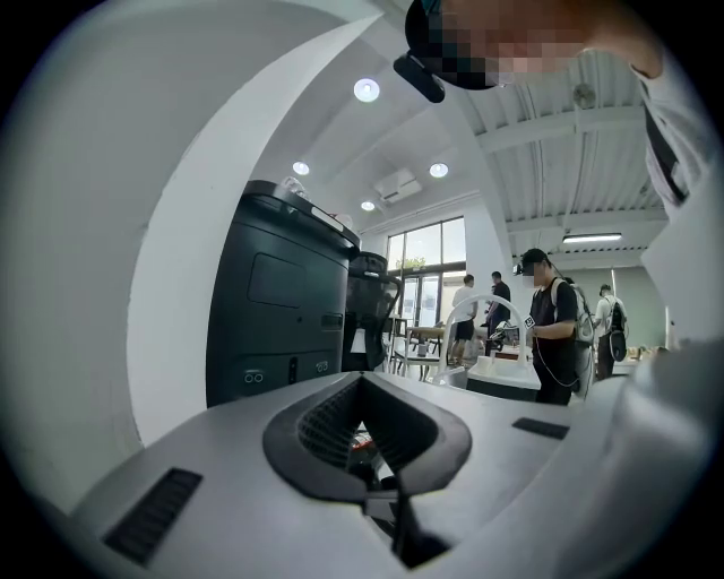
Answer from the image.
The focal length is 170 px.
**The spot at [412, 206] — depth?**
The camera is 5999 mm from the spot at [412, 206].

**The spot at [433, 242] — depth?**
The camera is 6065 mm from the spot at [433, 242].

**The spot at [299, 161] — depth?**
The camera is 4558 mm from the spot at [299, 161].

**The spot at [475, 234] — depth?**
The camera is 4732 mm from the spot at [475, 234].

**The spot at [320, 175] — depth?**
The camera is 5623 mm from the spot at [320, 175].

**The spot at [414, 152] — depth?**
The camera is 4204 mm from the spot at [414, 152].

